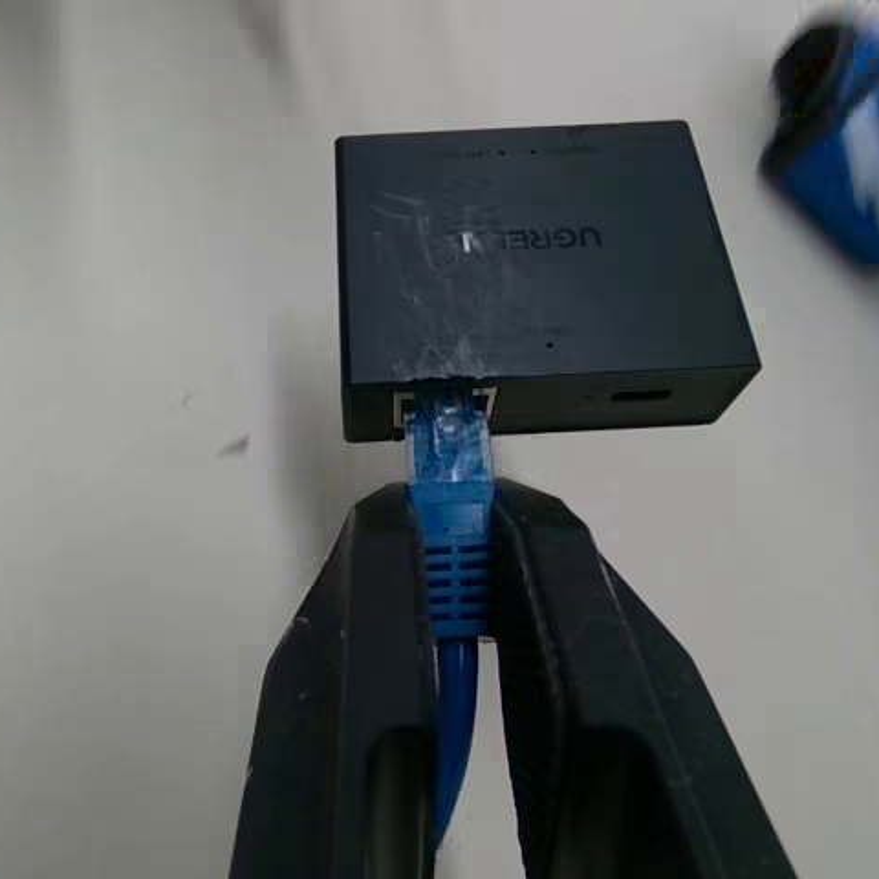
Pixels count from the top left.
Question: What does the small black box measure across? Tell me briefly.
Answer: From the image, the width of the small black box is estimated at 53 mm.

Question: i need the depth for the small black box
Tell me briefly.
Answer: Along the camera's viewing axis, the small black box is 99 mm out.

